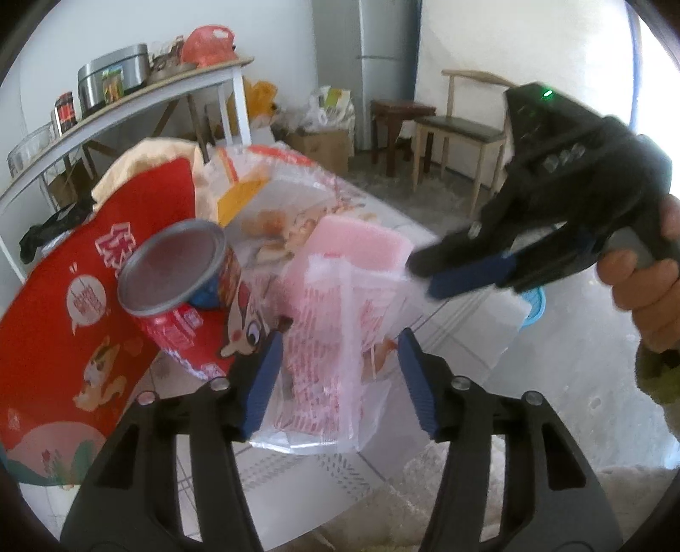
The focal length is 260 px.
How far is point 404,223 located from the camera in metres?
0.281

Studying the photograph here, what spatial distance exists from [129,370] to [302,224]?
224 mm

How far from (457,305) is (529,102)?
0.160 m

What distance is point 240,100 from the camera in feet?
2.087

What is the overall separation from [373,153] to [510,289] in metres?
1.662

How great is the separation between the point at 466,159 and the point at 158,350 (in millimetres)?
1738

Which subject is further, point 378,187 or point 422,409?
point 378,187

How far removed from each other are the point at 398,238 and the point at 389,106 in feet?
4.358

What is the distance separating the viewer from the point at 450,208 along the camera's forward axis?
121.9 cm

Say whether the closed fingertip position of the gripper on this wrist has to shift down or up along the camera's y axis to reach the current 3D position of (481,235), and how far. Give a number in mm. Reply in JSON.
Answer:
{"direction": "up", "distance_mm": 50}

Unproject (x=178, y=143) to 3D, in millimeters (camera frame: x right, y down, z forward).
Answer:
(-97, -75, 120)

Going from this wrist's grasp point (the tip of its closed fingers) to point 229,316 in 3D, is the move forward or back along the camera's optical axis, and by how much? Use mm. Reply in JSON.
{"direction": "back", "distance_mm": 19}

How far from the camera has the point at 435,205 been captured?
1.241 m

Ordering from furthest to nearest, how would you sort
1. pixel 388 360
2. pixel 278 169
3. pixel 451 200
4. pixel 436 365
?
pixel 451 200, pixel 278 169, pixel 388 360, pixel 436 365

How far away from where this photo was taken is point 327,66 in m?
1.594

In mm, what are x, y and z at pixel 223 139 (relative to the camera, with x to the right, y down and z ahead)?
(-745, -829, 1382)

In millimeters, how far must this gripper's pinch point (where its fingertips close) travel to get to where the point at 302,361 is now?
41

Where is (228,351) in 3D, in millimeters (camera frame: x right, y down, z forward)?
(-57, 41, 119)

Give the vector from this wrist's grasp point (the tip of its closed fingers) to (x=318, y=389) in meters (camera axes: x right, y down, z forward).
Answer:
(-0.013, 0.035, 0.010)

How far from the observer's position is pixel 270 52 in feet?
4.712

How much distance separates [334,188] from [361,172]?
1395 mm

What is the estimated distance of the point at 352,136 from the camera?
5.664 feet

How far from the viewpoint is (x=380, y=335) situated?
0.573ft

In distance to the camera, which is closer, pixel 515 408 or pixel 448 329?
pixel 515 408

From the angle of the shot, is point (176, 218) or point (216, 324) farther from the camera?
point (176, 218)

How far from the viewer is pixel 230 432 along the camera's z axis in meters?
0.063

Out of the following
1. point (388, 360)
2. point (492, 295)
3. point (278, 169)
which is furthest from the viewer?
point (278, 169)
